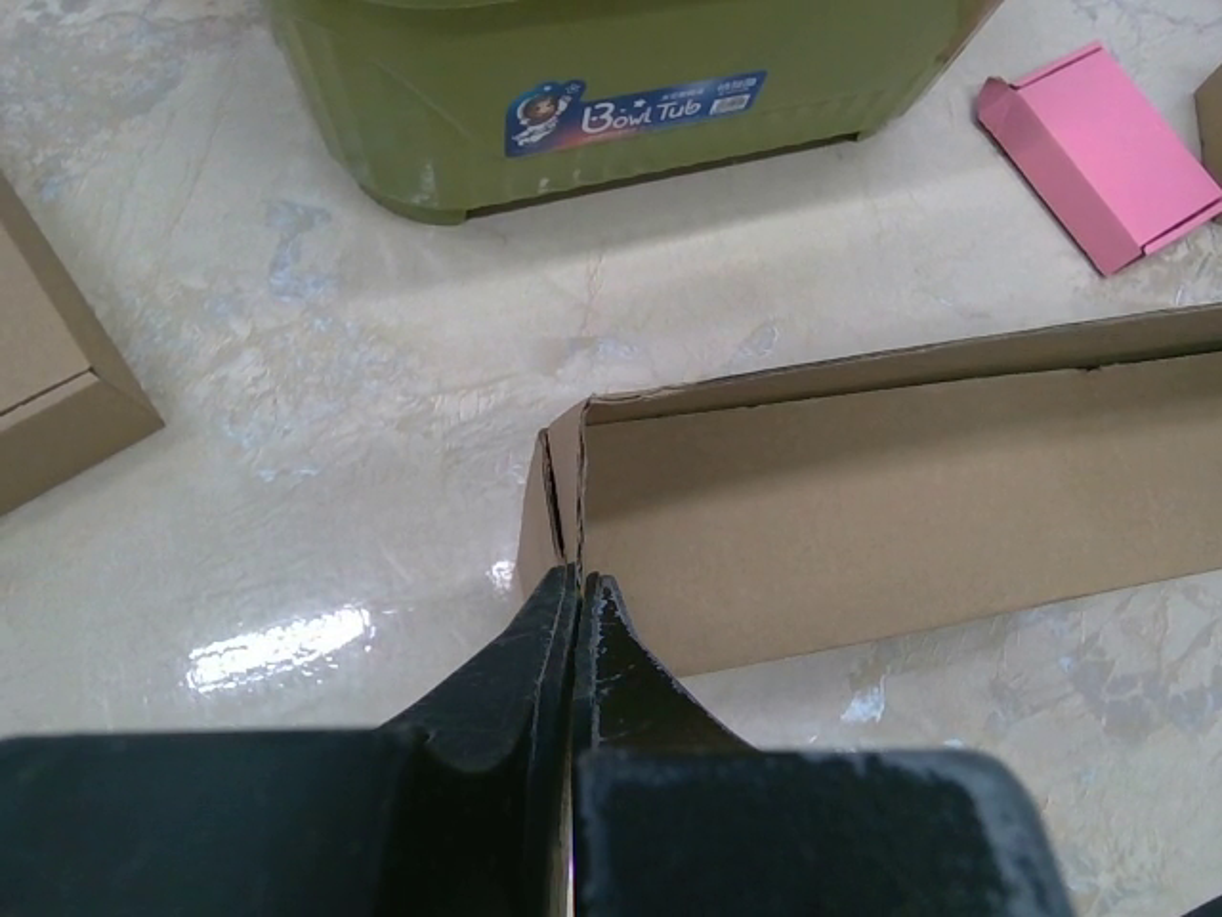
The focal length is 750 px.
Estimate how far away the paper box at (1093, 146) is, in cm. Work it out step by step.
Real size ≈ 12.8 cm
Edges: (1034, 73), (1170, 241)
Size in pixels = √((1170 − 1034)² + (241 − 73)²) = 216 px
Depth = focal length × real size ÷ size in pixels = 750 × 12.8 ÷ 216 = 44.4 cm
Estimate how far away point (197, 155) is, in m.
0.37
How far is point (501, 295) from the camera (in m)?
0.38
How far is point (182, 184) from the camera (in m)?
0.36
